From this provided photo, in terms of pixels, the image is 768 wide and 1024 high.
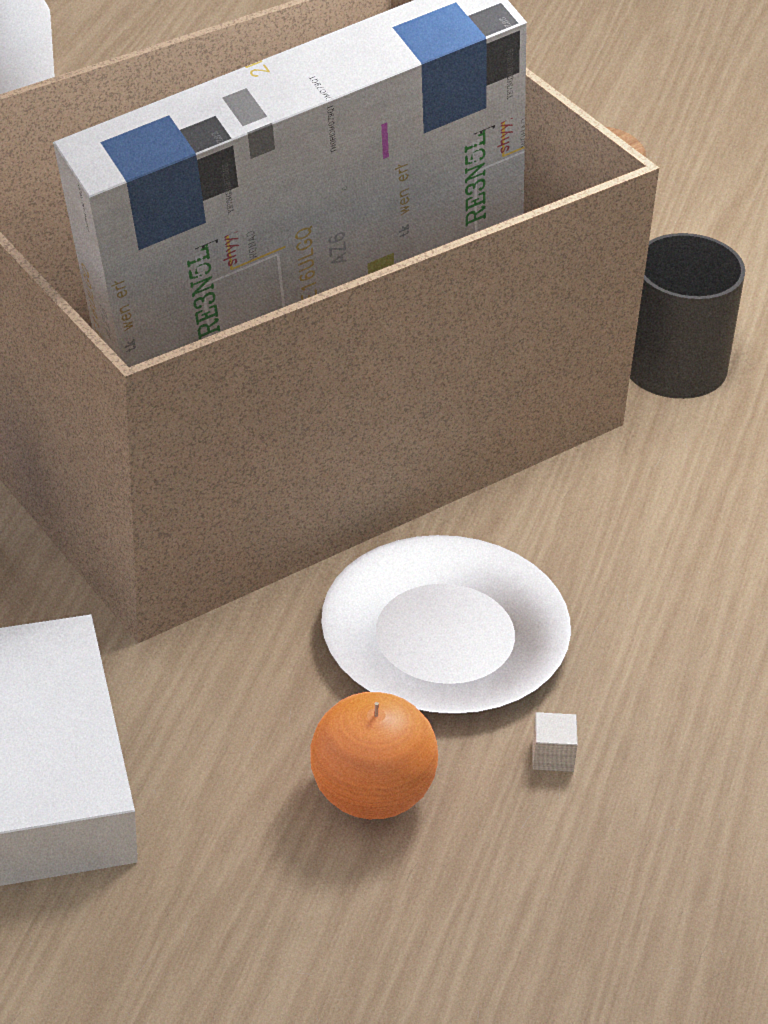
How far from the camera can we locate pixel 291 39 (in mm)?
1658

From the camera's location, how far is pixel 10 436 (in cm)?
153.8

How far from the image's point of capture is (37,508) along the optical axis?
5.073 feet

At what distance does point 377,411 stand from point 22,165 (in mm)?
313

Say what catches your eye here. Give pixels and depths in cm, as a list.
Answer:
- plate (446, 623): 149.8 cm
- cube (554, 742): 139.7 cm

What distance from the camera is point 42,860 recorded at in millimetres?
1327

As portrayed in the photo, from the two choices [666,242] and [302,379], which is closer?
[302,379]

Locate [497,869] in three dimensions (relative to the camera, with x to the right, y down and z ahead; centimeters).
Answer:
(6.6, 20.9, 135.6)

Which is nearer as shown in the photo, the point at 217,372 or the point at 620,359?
the point at 217,372

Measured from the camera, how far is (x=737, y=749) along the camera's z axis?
1.433m

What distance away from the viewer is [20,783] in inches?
52.33

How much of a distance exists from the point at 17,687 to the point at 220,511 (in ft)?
0.560

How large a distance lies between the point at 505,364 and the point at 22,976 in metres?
0.516

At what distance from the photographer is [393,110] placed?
139.9 cm

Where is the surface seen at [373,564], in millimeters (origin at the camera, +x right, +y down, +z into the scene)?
(-7, 34, 1523)

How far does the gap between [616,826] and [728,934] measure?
0.097 metres

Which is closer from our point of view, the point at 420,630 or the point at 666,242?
the point at 420,630

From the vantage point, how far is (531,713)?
144.8 cm
